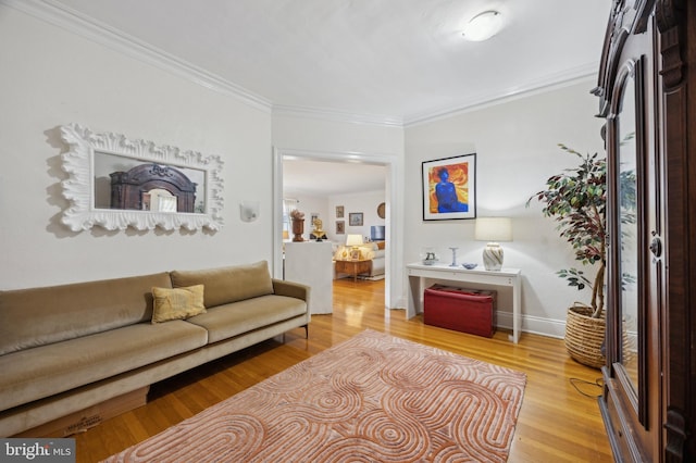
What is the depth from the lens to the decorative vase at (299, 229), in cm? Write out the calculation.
Edge pixels: (298, 218), (297, 241)
Physical span parallel to the image plane ≈ 34.4 cm
Apparent span = √((298 - 297)² + (241 - 218)²) = 23 px
Focal length ≈ 280 px
Depth = focal length · physical span / apparent span = 280 · 34.4 / 23 = 418.8 cm
